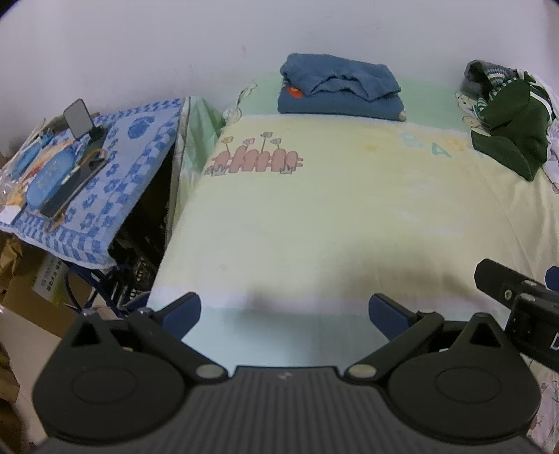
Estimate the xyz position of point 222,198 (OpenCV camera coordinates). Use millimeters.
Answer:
(-77, -40, 299)

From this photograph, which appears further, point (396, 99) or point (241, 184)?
point (396, 99)

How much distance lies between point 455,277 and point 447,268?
0.014m

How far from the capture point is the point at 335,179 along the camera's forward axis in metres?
0.308

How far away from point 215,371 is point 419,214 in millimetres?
277

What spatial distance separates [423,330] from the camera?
0.253 feet

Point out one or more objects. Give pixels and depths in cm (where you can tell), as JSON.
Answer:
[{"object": "bed", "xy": [349, 217], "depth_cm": 27.3}, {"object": "small mirror", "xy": [78, 118]}, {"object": "blue patterned cloth", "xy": [115, 175], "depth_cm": 37.4}, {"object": "blue case", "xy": [49, 183]}]

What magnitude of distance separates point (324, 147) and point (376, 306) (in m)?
0.273

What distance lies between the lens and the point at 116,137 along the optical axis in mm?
448

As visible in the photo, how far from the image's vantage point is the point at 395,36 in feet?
1.403

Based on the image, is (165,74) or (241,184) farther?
(165,74)

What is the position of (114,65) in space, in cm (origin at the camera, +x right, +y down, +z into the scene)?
(-48.8, -46.8, 49.4)

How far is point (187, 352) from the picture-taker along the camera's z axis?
0.219 ft

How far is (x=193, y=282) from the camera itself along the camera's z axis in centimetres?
23.6

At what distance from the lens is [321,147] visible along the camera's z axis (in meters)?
0.348

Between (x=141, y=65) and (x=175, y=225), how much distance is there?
467 mm

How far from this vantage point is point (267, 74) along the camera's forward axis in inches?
21.15
